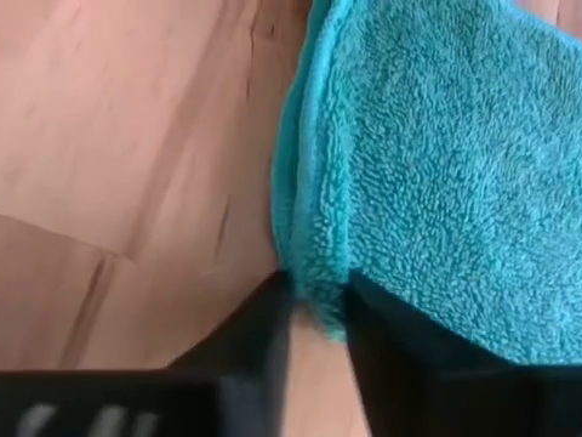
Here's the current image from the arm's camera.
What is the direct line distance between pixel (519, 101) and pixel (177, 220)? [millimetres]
130mm.

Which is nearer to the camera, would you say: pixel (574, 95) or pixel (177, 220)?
Pixel (177, 220).

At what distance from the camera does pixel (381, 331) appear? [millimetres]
75mm.

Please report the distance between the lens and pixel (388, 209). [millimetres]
120mm.

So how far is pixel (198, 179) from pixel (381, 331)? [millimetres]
55mm.

